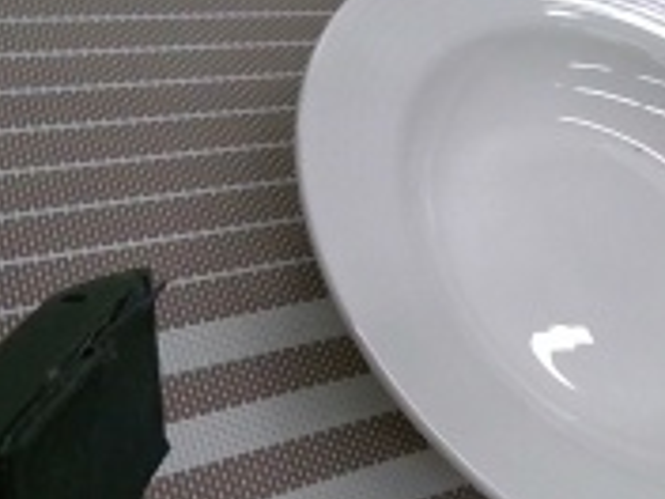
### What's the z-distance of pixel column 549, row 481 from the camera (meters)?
0.17

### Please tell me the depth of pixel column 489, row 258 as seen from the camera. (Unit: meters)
0.23

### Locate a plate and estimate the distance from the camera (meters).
column 610, row 217, 0.26 m

